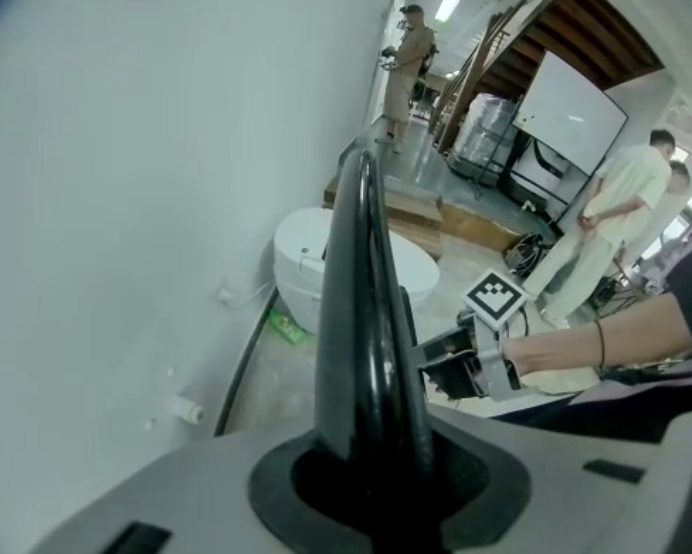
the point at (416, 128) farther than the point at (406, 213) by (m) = 2.82
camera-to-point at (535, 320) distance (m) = 1.33
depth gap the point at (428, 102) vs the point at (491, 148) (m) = 3.25
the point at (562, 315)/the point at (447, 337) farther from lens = point at (562, 315)
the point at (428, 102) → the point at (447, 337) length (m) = 7.79
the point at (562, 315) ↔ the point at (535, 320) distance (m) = 0.23
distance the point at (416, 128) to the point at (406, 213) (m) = 4.37
